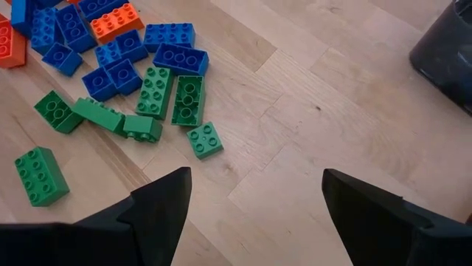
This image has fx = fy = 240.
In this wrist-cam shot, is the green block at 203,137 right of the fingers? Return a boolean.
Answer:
False
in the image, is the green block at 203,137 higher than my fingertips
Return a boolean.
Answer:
True
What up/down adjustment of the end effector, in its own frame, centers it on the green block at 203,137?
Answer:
1.7 in down
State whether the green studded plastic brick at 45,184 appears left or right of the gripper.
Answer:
Left
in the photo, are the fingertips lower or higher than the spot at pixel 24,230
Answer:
Higher
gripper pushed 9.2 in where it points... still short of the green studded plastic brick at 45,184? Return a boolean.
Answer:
False
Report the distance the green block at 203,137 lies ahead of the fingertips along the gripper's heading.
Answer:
Approx. 6.2 in
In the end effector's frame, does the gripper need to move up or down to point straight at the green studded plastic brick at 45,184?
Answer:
Down
